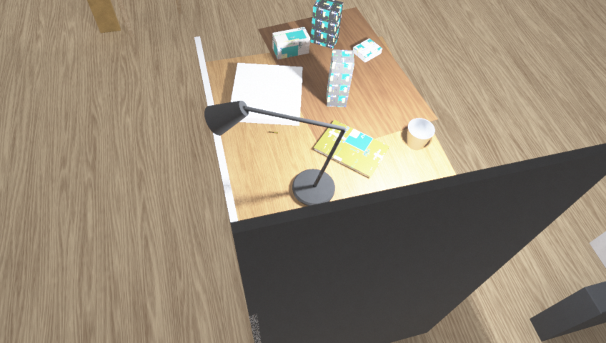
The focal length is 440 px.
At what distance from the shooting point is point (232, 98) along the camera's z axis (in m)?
1.55

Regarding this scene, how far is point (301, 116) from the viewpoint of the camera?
1553mm

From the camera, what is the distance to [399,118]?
1566 millimetres

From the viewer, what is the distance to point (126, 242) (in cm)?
214.4

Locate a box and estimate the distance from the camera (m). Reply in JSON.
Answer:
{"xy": [339, 78], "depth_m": 1.467}

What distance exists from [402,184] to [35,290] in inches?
67.20

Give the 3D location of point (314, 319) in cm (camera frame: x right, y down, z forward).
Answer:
(3.3, 41.6, 124.8)

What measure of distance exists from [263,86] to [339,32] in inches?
16.36

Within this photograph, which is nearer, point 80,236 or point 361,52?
point 361,52

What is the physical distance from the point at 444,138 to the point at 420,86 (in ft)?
1.37

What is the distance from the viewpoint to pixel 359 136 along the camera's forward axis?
4.910 feet

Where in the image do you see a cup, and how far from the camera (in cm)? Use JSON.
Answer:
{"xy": [419, 131], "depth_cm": 150.3}

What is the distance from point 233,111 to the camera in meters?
1.05

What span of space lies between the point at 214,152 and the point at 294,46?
3.210ft

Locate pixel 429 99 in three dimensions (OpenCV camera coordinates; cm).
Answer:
(79.0, -44.7, 275.6)

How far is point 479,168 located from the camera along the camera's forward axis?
2485 millimetres

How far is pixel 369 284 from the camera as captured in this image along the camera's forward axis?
1.10m

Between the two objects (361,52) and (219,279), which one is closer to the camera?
(361,52)

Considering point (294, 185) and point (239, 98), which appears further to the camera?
point (239, 98)
